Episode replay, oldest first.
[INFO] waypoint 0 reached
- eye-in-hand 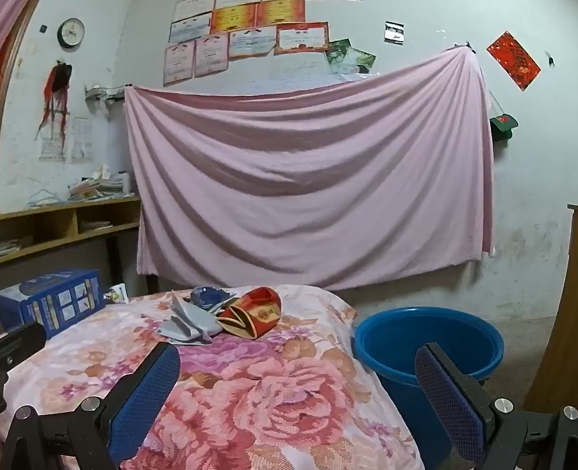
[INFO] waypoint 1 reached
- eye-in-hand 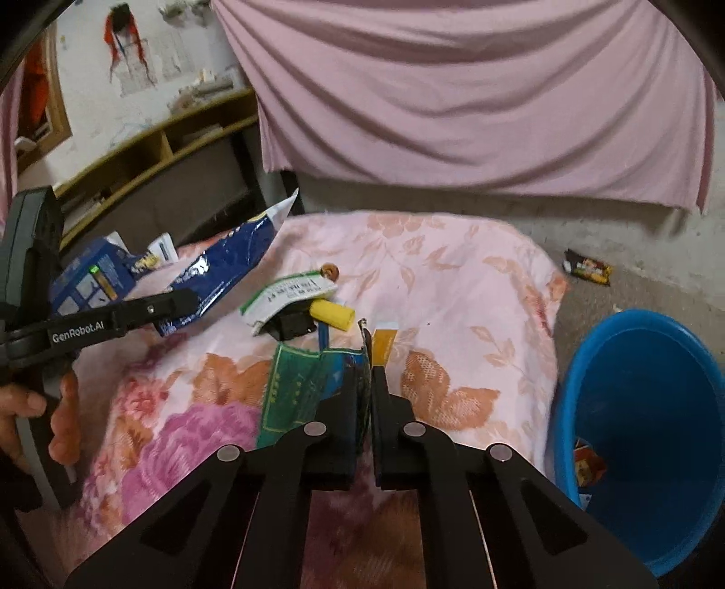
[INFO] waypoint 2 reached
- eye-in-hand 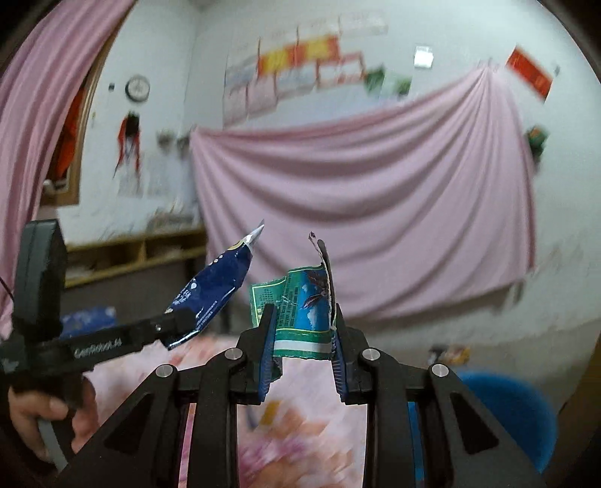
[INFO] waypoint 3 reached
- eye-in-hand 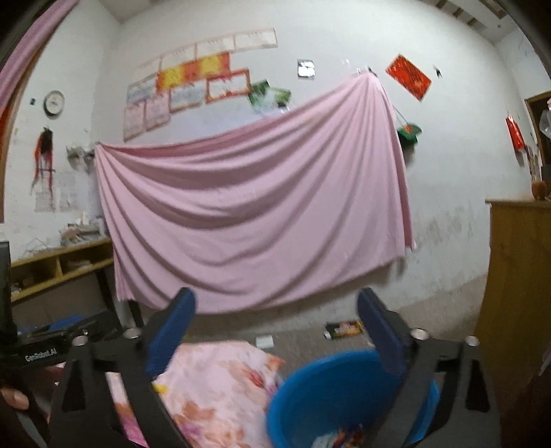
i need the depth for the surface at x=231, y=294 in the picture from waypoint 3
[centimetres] about 106 cm
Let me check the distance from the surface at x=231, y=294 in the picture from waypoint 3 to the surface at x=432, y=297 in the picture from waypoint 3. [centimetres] about 133 cm
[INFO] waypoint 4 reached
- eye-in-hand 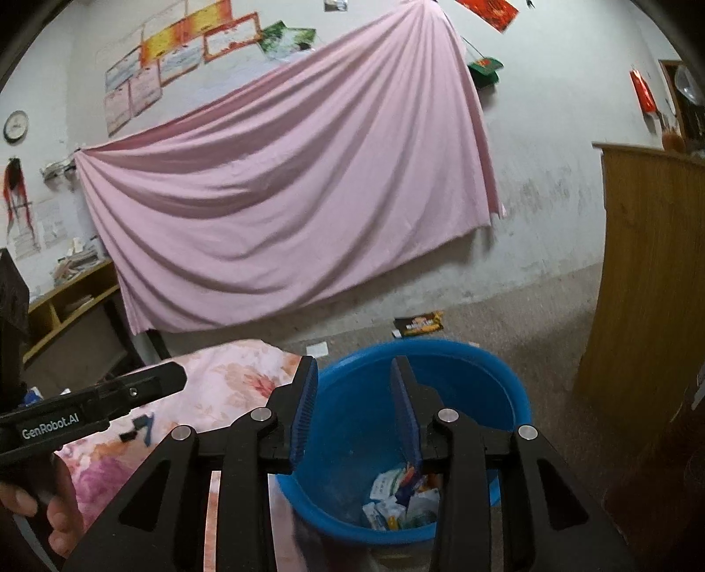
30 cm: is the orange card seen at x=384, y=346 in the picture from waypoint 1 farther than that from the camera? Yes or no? no
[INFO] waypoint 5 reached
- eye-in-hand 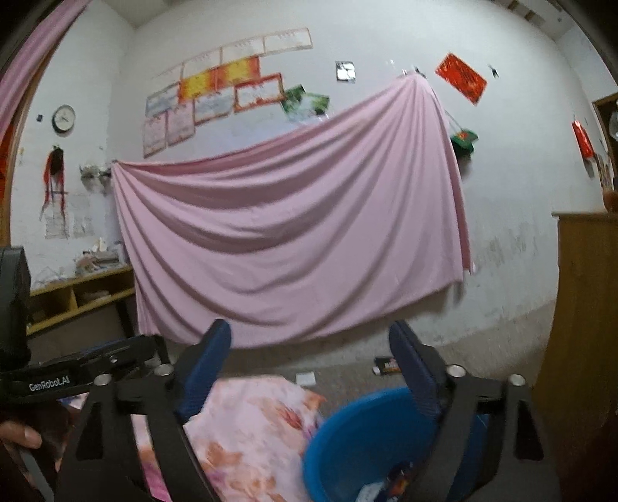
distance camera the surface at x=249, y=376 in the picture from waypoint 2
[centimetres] about 7 cm
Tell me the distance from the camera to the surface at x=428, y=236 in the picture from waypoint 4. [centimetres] about 101 cm
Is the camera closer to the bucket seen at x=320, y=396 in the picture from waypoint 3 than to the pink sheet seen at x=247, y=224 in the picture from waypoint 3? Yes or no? yes
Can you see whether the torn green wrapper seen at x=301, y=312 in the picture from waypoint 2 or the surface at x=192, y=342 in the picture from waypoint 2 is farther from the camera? the surface at x=192, y=342 in the picture from waypoint 2
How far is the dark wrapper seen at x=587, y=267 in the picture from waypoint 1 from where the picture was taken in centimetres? about 79 cm
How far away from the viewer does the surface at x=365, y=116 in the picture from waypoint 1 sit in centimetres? about 79 cm
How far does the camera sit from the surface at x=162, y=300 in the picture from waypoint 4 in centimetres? about 102 cm
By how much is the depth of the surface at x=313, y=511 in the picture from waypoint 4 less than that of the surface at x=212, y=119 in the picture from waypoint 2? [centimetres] 114 cm
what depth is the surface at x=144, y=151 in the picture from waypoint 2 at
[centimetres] about 115 cm
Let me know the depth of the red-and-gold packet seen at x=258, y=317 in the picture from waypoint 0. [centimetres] about 37 cm
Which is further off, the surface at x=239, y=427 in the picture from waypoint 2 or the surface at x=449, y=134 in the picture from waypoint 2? the surface at x=449, y=134 in the picture from waypoint 2
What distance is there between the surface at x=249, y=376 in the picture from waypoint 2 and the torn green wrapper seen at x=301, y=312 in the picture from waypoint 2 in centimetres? about 5 cm
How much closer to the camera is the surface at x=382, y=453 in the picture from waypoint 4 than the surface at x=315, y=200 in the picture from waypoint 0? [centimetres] 85 cm
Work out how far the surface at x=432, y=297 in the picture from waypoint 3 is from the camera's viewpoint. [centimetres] about 111 cm
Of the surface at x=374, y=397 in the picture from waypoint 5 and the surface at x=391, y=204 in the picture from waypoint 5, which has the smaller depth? the surface at x=374, y=397 in the picture from waypoint 5
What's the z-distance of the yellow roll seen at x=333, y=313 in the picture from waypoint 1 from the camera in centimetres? about 19 cm
